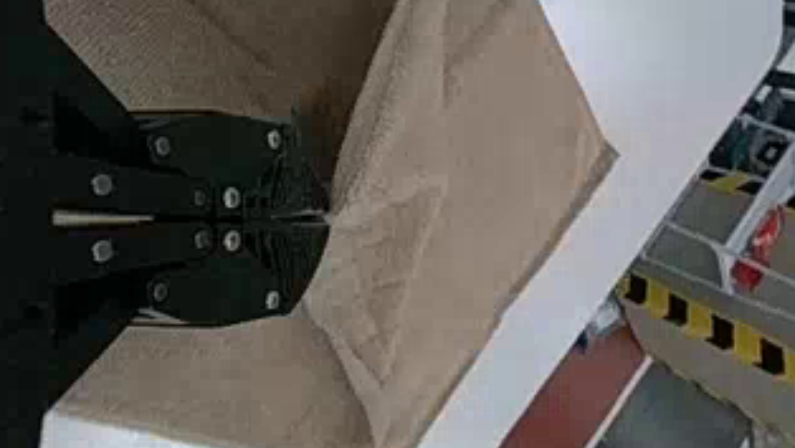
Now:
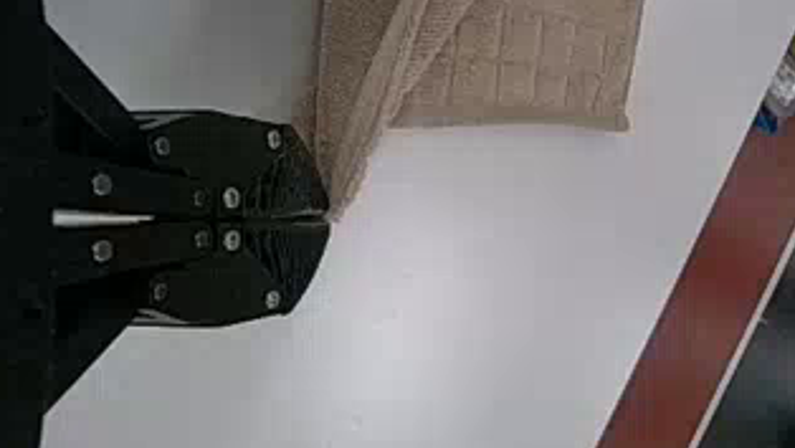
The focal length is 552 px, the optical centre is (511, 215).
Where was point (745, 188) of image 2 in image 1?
[550, 398]
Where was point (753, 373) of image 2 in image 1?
out of view
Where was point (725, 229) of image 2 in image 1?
[523, 435]
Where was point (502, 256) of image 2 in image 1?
out of view
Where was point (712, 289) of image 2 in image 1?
out of view
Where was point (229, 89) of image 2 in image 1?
out of view
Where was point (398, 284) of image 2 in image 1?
out of view
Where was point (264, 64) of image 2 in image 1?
out of view
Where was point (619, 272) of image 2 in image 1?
out of view
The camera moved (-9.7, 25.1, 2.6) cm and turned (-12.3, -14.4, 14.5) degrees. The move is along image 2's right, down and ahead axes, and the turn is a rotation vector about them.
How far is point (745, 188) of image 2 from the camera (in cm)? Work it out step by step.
In image 1: (550, 398)
Lens distortion: small
With the camera's turn undone = (550, 398) rotated by (12.3, 14.4, -14.5) degrees = (720, 248)
Shift in y = 248 - 188 = 60 px
Pixels from centre = 248 - 215 = 33 px
Depth = (focal length × move down - pixels from centre × move ahead) / shift = (552 × 25.1 - 33 × 2.6) / 60 = (13855.2 - 85.8) / 60 = 13769.4 / 60 = 229.5 cm
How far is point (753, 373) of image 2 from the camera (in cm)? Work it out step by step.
In image 1: out of view, so can't triangulate
Estimated depth ≈ 298.2 cm
